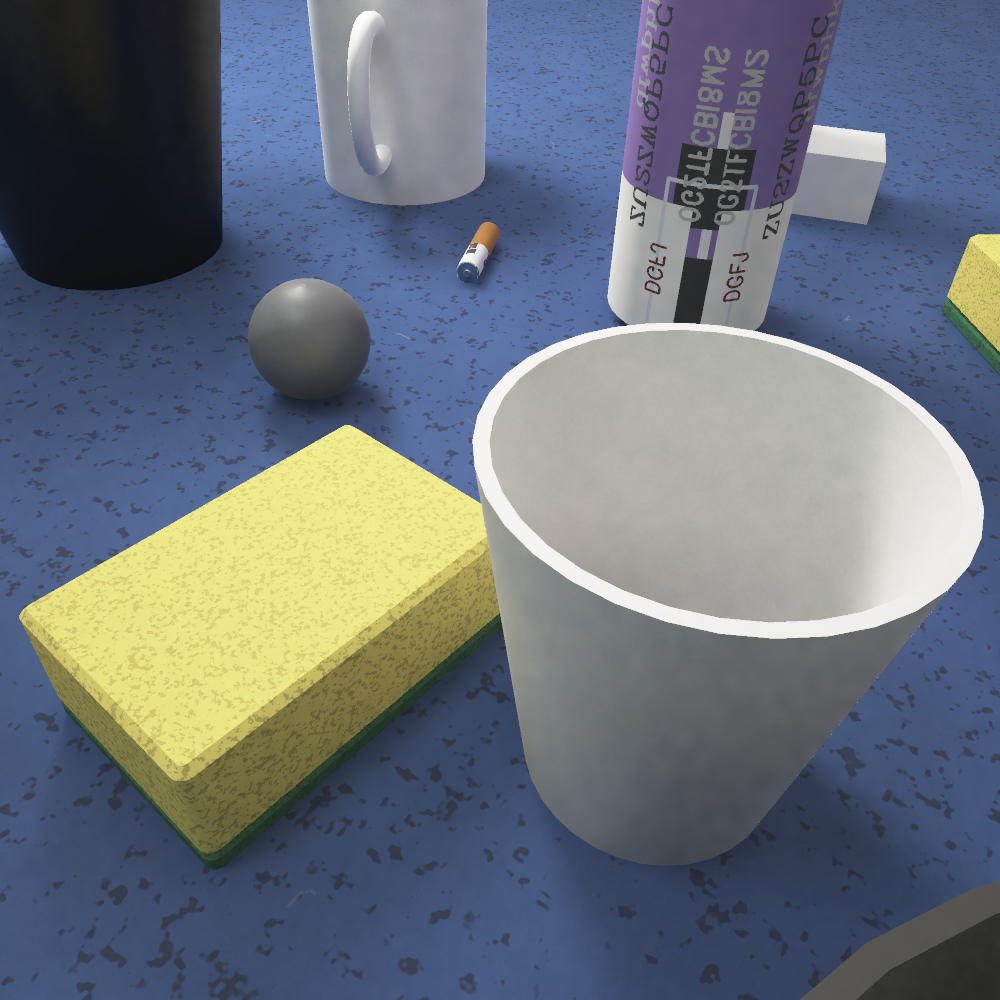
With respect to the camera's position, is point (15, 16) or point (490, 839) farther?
point (15, 16)

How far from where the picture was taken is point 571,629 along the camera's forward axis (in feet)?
0.458

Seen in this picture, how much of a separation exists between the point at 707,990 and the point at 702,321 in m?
0.241

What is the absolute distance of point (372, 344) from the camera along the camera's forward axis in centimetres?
35.5

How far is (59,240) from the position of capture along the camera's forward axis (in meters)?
0.363

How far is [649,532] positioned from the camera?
0.704ft

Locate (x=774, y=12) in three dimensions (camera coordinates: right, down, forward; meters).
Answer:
(0.085, -0.151, 0.273)

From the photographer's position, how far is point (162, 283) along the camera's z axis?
38.8cm

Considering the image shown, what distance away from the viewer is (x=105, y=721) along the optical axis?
185mm

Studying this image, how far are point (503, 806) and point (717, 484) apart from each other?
0.090 metres

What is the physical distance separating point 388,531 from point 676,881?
0.338ft

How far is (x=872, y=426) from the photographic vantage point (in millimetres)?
175

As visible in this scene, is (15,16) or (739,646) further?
(15,16)

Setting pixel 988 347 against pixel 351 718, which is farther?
pixel 988 347

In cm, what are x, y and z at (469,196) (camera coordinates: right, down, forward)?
(-1.6, -16.2, 47.0)

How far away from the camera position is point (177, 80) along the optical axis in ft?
1.118

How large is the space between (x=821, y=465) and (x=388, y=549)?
100 millimetres
